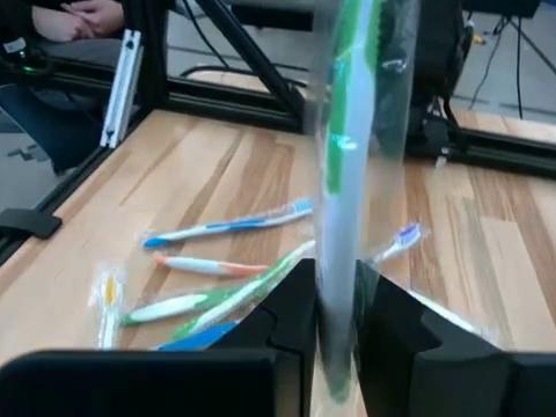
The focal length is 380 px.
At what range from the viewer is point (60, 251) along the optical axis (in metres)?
0.35

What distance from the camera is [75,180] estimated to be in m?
0.43

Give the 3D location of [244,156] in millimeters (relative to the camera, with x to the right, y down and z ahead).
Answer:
(-42, -66, 488)

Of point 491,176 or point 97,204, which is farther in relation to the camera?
point 491,176

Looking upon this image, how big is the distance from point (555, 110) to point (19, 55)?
321.1 centimetres

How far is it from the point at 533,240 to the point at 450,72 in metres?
0.22

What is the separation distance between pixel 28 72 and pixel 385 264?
23.02 inches

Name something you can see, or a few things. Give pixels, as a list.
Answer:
- handle (333, 295)

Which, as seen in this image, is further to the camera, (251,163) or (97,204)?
(251,163)

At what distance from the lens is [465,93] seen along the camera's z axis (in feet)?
9.01

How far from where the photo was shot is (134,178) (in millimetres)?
440

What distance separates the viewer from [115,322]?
28.7 centimetres

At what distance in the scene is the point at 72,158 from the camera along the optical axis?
104.1 centimetres

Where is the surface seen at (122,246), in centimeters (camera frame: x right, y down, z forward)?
(-14.8, 3.6, 36.5)

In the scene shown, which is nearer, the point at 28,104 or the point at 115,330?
the point at 115,330

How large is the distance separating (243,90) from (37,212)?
33.0 centimetres

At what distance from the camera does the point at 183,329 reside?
0.29 metres

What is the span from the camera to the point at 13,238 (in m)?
0.36
